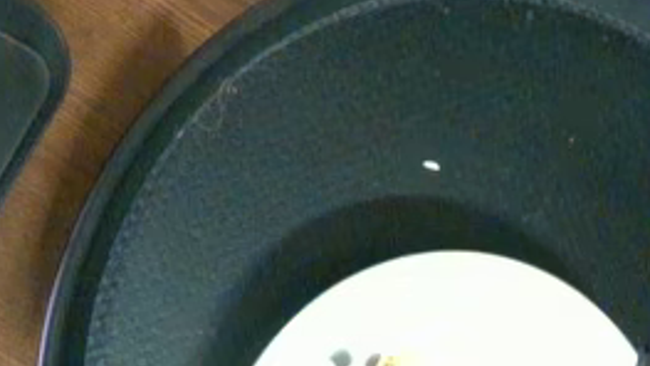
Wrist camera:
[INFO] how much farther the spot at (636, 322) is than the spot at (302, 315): 5.2 centimetres
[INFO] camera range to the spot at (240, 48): 30.8 centimetres
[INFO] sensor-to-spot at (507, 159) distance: 34.8 centimetres
